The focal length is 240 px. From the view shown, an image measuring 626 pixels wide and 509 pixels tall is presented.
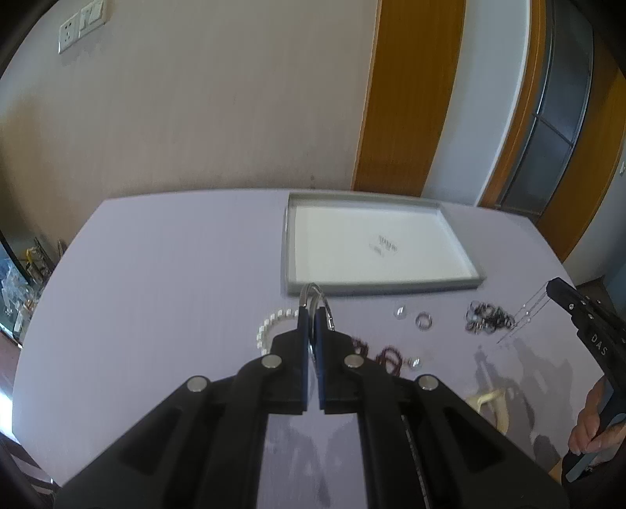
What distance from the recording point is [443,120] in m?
0.368

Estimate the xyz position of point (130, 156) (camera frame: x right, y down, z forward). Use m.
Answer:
(-0.406, -0.222, 0.386)

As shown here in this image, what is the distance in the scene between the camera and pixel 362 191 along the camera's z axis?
1.622ft

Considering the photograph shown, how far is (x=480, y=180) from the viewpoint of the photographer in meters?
0.483

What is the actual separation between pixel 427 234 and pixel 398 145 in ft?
0.599

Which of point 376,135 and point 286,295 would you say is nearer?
point 286,295

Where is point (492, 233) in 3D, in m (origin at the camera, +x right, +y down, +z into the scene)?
(0.408, -0.050, 0.430)

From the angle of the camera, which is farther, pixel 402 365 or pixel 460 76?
pixel 460 76

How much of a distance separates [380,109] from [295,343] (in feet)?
1.390

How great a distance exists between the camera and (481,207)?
533 mm

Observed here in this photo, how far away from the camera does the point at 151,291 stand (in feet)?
0.905

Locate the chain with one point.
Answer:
[524,317]

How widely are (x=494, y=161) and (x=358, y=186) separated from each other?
1.212ft

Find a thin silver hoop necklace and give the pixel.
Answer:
[317, 291]

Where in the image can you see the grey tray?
(289, 251)

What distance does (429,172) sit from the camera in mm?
471

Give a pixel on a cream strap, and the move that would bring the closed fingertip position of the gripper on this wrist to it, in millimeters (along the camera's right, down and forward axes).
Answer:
(493, 403), offset (225, 149, 60)

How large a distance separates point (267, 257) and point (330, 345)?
0.842 feet

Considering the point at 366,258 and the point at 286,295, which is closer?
the point at 286,295

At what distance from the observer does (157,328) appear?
0.240m

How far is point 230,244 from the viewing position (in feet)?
1.141
